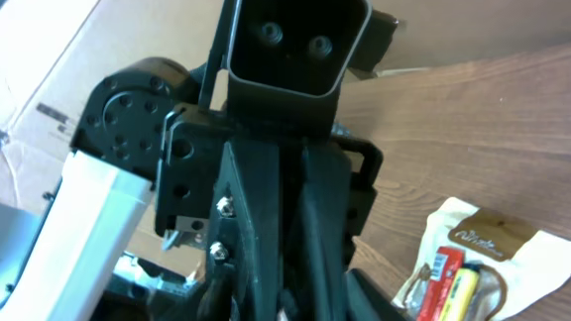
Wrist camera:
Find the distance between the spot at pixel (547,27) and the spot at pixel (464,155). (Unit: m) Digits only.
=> 0.19
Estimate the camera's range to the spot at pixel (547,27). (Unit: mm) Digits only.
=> 419
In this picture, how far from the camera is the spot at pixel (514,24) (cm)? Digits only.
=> 44
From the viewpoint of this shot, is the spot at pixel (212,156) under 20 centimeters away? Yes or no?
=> Yes.
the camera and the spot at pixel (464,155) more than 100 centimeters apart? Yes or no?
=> No.
